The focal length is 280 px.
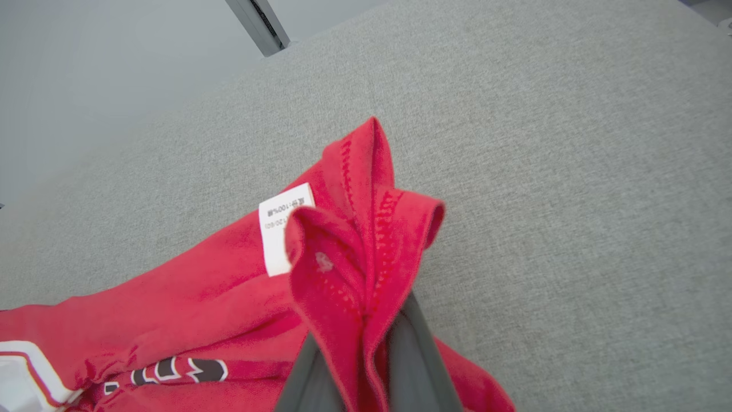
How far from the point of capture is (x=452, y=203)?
0.164 m

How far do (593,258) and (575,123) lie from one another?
0.083 m

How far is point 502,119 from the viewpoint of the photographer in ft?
0.581

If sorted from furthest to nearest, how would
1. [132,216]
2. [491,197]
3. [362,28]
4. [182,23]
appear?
[182,23], [362,28], [132,216], [491,197]

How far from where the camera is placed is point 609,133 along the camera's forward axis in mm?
155

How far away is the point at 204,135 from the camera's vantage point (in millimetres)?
277

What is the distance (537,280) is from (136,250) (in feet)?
0.957

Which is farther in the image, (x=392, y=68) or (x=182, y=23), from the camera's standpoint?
(x=182, y=23)

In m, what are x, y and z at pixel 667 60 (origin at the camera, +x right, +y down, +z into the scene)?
(0.190, -0.106, 0.165)

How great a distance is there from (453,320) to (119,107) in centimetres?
83.6

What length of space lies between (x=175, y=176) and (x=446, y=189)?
24.3 centimetres

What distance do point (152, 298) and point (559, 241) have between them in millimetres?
234

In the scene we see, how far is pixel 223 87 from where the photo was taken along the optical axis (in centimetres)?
32.6

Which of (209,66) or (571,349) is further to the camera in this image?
(209,66)

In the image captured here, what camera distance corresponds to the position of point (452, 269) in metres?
0.150

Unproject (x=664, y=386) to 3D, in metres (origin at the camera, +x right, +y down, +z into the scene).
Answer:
(0.123, 0.065, 0.108)

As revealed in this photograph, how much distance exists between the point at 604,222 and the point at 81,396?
0.336m

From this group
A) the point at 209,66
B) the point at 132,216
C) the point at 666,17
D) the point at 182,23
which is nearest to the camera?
the point at 666,17

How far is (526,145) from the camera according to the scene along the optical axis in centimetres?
16.6

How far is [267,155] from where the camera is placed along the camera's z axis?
227mm

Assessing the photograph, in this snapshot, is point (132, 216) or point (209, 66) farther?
point (209, 66)

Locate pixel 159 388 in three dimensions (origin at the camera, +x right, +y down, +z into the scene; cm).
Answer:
(-12.3, 9.5, 16.3)

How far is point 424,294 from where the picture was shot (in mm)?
149
